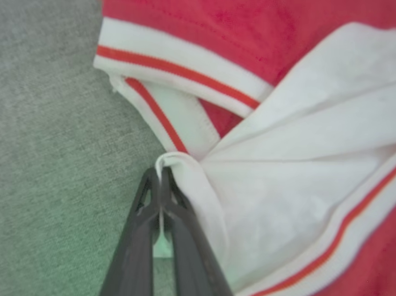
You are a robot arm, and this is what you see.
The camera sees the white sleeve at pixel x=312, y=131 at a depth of 91 mm.
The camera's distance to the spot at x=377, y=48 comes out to 95 mm.
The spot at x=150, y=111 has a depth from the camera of 87 mm.
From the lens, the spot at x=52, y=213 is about 93 mm away.
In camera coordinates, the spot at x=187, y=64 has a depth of 81 mm.
